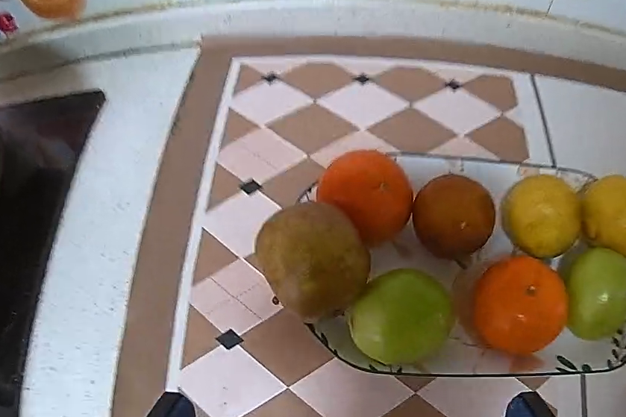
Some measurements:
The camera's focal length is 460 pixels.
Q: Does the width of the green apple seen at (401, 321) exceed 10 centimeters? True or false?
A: False
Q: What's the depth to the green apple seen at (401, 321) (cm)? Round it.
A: 25 centimeters
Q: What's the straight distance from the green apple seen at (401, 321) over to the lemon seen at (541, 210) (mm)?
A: 123 millimeters
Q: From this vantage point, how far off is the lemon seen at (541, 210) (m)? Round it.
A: 0.28 meters
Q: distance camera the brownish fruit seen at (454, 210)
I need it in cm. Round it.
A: 27 centimeters
